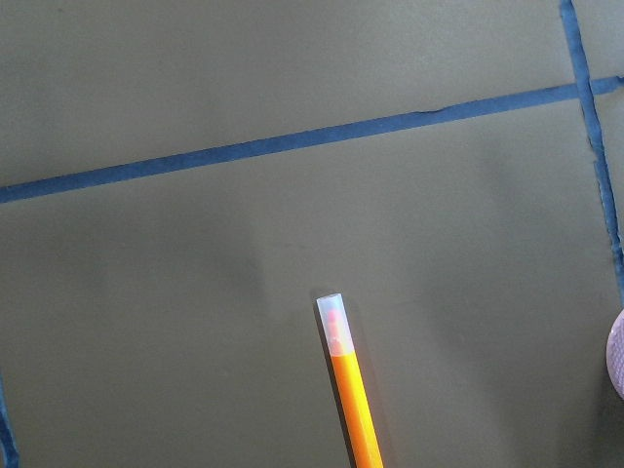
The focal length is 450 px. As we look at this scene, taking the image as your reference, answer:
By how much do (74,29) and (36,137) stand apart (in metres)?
0.073

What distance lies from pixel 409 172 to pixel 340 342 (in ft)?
0.381

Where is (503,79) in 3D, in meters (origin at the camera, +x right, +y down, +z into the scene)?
(0.123, -0.101, 0.292)

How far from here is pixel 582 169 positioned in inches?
11.47

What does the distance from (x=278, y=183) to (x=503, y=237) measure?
0.483 feet

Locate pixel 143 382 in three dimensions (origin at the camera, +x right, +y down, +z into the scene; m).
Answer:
(-0.105, 0.091, 0.282)

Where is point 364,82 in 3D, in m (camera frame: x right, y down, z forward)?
(0.033, -0.099, 0.291)

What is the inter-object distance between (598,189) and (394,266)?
14.1 cm

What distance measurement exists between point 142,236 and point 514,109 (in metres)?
0.250

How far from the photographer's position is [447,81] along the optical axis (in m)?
0.292

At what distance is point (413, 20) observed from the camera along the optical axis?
293mm

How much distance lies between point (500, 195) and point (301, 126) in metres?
0.134

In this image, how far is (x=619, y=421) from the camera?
28.6 centimetres

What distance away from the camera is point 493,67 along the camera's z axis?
0.292 m

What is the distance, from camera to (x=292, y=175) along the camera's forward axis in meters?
0.288

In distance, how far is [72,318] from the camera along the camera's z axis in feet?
0.925

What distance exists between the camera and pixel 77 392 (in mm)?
281

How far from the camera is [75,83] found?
0.943ft
